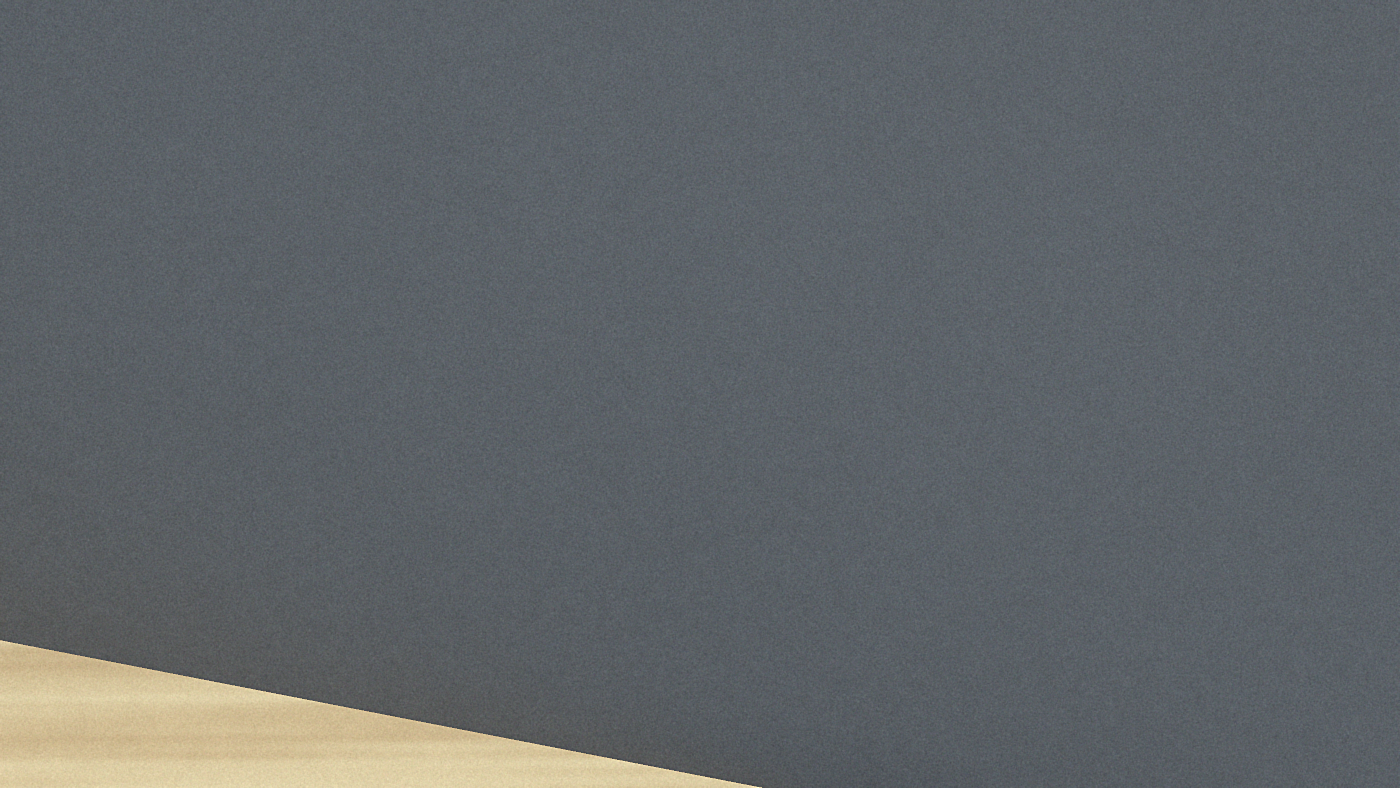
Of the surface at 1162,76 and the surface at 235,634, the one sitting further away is the surface at 235,634.
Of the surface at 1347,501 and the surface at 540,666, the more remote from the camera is the surface at 540,666.
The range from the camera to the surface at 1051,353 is 27.2 cm.
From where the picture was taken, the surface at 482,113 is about 27.6 cm away.
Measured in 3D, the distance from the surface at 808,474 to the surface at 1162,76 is 6.7 cm.
